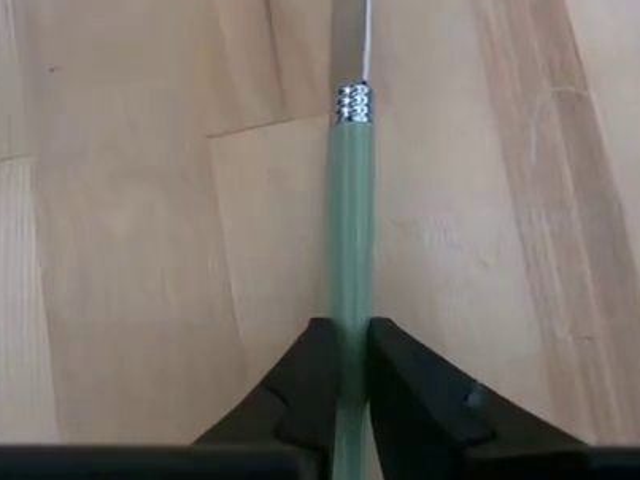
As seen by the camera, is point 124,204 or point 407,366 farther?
point 124,204

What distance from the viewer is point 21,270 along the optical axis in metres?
0.102

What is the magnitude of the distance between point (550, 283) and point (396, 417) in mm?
42

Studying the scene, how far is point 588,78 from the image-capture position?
102 millimetres

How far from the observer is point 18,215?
0.103 meters

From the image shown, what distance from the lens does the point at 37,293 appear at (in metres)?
0.102

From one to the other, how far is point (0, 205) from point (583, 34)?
0.123 meters

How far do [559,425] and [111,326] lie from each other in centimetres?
8.8

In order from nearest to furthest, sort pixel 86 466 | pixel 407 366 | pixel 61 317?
pixel 86 466 → pixel 407 366 → pixel 61 317

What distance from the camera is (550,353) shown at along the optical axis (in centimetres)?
9.8

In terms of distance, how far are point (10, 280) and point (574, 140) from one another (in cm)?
11.6

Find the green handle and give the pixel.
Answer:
(351, 282)

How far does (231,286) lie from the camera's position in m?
0.094

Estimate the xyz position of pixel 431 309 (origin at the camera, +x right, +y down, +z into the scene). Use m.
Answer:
(0.021, 0.013, 0.100)

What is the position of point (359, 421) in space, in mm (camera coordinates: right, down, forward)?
(7, 32, 90)

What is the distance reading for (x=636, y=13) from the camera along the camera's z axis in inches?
4.04

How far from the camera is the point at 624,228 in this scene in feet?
0.326

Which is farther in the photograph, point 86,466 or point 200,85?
point 200,85
